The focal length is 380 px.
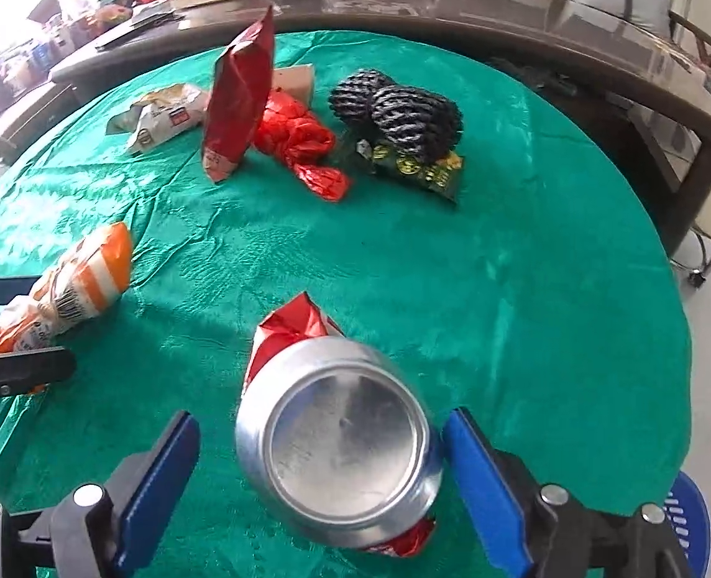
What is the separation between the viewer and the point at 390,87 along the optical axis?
224 millimetres

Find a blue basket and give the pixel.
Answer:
(687, 526)

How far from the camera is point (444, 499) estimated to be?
131 mm

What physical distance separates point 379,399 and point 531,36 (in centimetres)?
51.8

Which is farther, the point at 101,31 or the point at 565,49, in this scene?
the point at 101,31

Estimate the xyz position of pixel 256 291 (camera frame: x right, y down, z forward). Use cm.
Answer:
(-5.0, 0.1, 19.0)

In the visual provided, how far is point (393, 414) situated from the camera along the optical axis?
0.346 ft

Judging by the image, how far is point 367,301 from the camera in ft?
0.611

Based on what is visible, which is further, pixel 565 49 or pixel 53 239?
pixel 565 49

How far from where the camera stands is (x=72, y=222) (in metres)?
0.235

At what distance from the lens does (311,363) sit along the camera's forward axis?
105mm

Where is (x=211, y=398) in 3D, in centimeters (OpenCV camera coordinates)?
(-6.3, 4.8, 15.6)

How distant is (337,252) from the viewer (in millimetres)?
205

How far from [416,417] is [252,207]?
17.3 cm

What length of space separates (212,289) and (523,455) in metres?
0.171

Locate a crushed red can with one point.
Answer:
(339, 439)

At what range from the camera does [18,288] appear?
16.5 centimetres

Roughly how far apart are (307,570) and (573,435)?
128 mm

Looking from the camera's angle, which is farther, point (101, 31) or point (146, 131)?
point (101, 31)
